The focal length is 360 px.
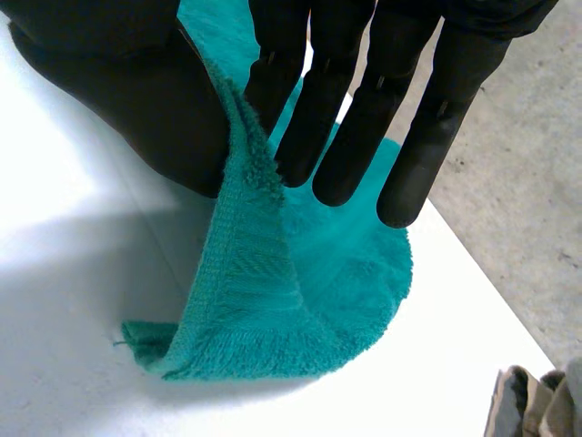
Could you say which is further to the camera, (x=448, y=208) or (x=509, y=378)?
(x=448, y=208)

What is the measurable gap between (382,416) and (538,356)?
432 millimetres

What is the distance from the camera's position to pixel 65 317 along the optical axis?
0.137 metres

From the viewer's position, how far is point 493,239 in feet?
1.856

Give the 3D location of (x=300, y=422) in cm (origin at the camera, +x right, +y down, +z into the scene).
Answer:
(0.6, 10.0, 17.2)

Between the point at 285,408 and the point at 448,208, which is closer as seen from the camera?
the point at 285,408

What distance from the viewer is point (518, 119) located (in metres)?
0.527

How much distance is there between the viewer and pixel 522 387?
1.075ft

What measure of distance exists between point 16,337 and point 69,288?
24 mm

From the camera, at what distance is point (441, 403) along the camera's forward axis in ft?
0.830

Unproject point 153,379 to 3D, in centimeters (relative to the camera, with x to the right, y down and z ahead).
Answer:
(-5.4, 6.6, 14.3)

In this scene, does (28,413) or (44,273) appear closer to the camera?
(28,413)

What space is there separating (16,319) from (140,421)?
58 mm

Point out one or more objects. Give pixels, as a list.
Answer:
- towel (273,300)

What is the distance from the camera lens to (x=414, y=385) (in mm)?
246

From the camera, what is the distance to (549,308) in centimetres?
53.5

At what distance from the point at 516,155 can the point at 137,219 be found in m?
0.559

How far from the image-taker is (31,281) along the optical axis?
5.36 inches
